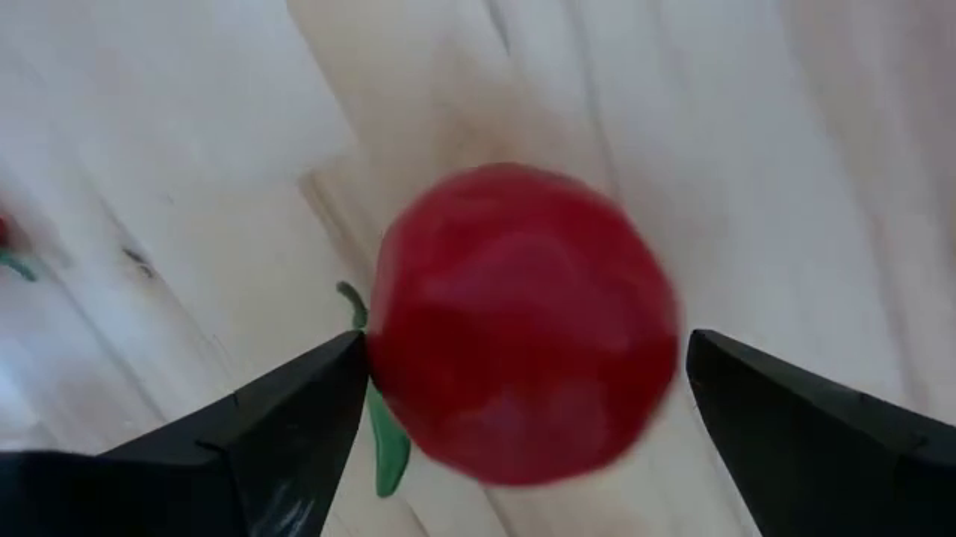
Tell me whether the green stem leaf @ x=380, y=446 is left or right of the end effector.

The green stem leaf @ x=380, y=446? left.

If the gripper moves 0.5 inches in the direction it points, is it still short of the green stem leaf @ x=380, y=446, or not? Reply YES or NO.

YES

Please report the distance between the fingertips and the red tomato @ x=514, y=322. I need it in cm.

2.7 centimeters in a straight line.

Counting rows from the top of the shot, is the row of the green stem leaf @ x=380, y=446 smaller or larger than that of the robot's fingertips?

The row number is larger for the green stem leaf @ x=380, y=446.

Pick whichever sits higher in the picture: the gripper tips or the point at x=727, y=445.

In the picture, the gripper tips appear higher than the point at x=727, y=445.

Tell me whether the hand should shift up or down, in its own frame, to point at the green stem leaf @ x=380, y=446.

Shift down.

